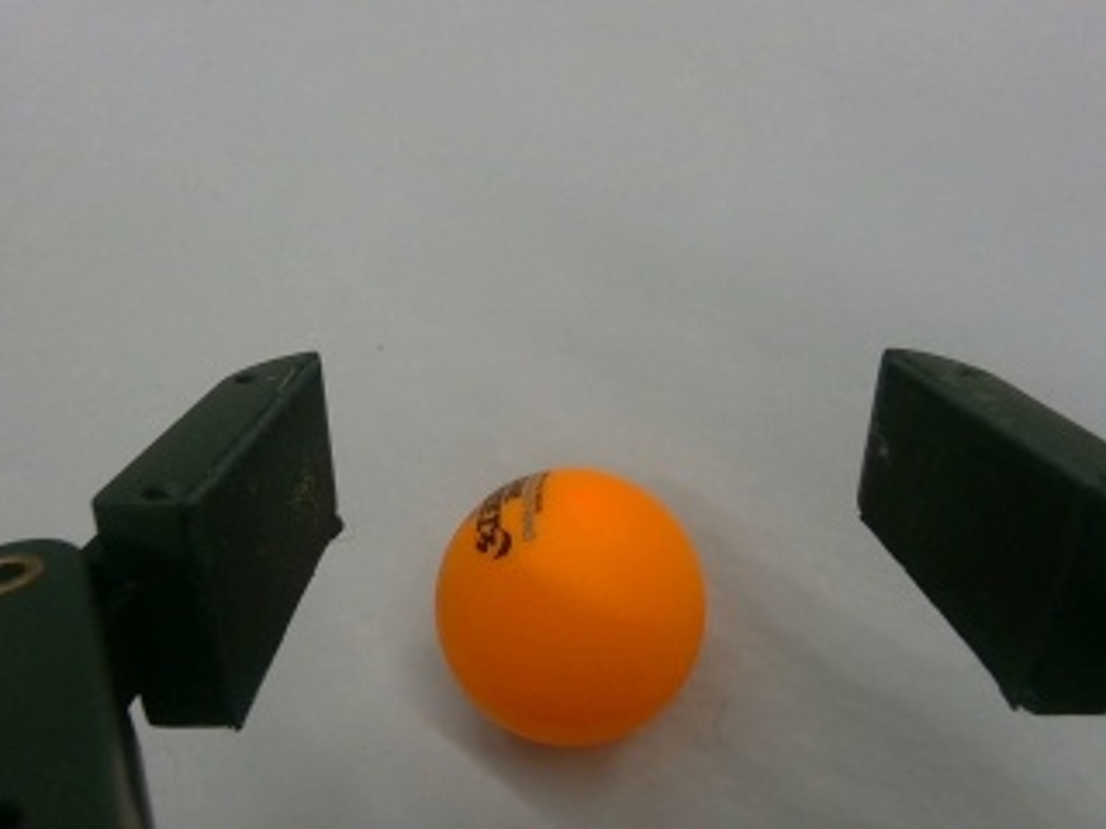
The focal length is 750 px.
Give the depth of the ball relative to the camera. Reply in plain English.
I'd estimate 4.0 inches.
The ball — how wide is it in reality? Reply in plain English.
About 1.5 inches, judging by the image.
